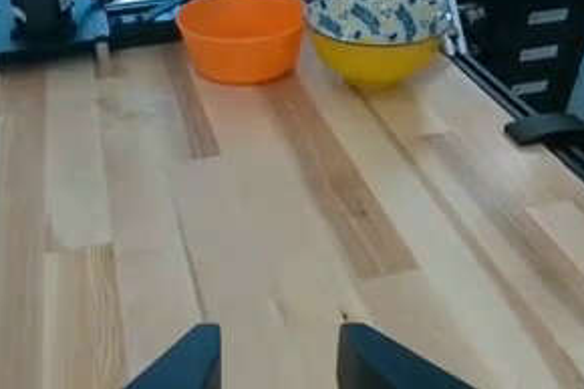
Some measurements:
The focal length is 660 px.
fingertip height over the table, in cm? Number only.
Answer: 18.1
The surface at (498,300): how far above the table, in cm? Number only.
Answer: 0.0
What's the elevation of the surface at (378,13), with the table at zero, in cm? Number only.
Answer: 3.6
